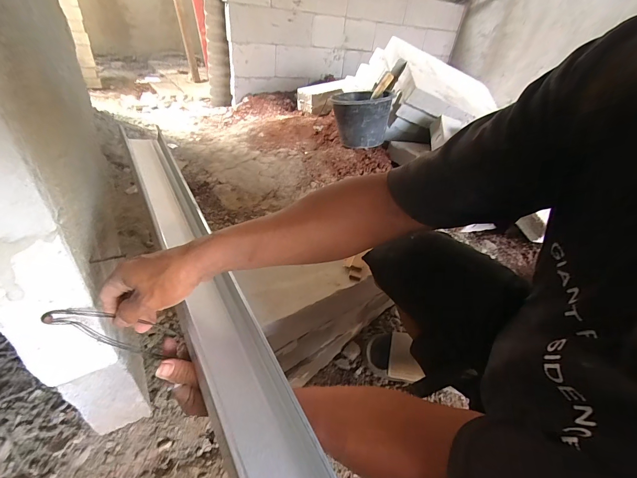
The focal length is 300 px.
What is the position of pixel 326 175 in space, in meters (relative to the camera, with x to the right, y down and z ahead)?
(0.031, -0.259, 1.215)

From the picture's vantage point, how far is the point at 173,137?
5.349 ft

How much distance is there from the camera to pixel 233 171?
1280mm

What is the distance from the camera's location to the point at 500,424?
9.98 inches

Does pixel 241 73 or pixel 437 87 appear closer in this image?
pixel 437 87

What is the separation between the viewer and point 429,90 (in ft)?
3.89

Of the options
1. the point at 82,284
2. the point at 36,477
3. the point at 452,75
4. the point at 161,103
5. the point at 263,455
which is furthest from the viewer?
the point at 161,103

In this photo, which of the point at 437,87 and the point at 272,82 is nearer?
the point at 437,87

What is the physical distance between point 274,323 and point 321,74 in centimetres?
227.6

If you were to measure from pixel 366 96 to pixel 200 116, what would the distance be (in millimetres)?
1246

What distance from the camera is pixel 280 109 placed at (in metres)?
2.02

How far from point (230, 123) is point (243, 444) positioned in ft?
6.04

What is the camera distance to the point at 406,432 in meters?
0.28

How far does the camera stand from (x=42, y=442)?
1.477ft

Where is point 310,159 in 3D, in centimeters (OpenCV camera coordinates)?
(-3.6, -34.8, 130.2)

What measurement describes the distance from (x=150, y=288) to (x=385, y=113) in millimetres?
1121

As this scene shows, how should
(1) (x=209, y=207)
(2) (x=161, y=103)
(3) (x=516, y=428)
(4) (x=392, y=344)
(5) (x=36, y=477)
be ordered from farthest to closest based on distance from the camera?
(2) (x=161, y=103) > (1) (x=209, y=207) > (4) (x=392, y=344) > (5) (x=36, y=477) > (3) (x=516, y=428)

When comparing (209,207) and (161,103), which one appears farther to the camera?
(161,103)

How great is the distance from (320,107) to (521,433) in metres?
1.99

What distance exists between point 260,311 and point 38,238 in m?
0.29

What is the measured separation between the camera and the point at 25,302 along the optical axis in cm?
28.3

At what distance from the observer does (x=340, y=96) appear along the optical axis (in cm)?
125.0

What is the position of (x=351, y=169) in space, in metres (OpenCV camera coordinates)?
(0.136, -0.290, 1.231)
